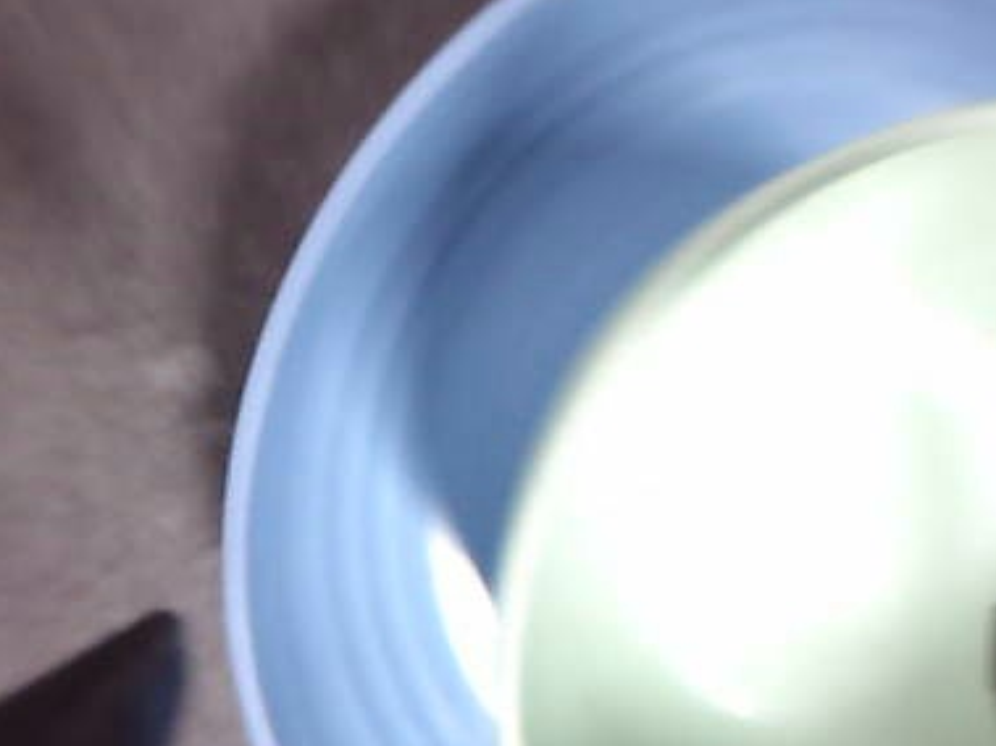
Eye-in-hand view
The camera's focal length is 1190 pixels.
- Where is the blue plate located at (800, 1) relative to my fingertips, in my own frame? A rough figure will do.
- 30 mm right, then 57 mm up, then 80 mm forward.
